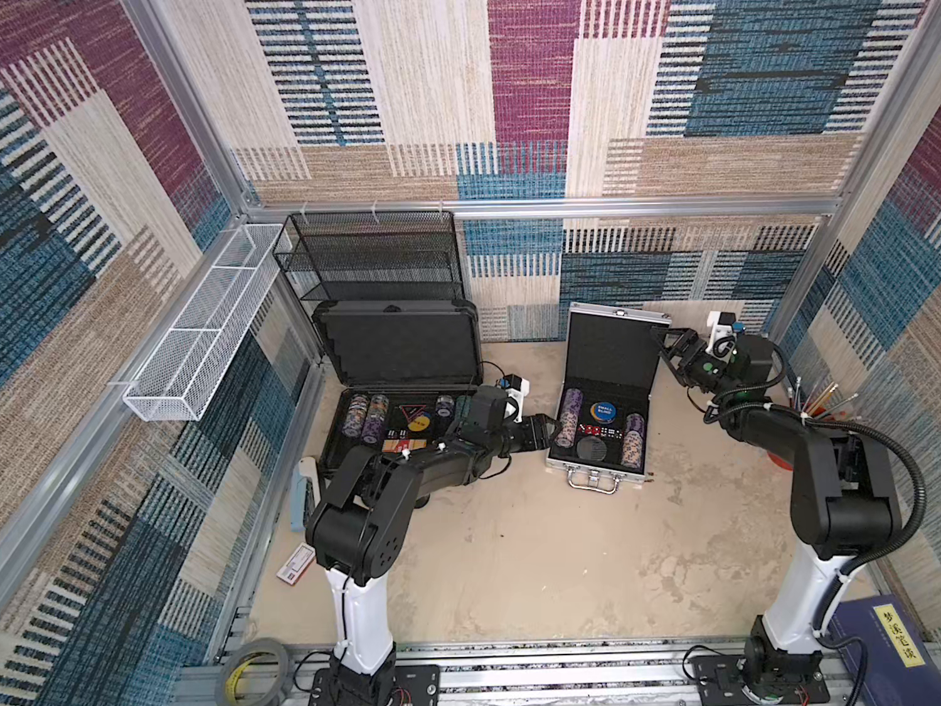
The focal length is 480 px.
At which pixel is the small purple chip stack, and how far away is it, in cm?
(444, 406), 105.8 cm
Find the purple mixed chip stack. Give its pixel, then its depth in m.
(372, 427), 1.021 m
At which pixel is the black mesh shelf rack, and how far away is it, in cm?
(345, 255), 105.5 cm
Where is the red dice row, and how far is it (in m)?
(584, 428), 1.041 m
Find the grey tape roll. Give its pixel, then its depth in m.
(278, 649), 0.771 m
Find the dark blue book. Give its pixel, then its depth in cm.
(906, 686), 74.1 cm
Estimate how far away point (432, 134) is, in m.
0.857
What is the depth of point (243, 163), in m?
0.887
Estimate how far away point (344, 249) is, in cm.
104.0
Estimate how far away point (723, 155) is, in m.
0.898
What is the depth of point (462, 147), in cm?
87.5
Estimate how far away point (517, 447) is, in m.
0.869
